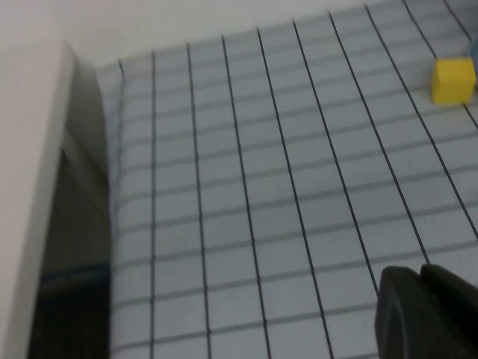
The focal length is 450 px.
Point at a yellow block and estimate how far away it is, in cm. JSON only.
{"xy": [454, 80], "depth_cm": 49.0}
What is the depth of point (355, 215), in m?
0.443
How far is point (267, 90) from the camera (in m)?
0.575
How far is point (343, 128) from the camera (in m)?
0.517
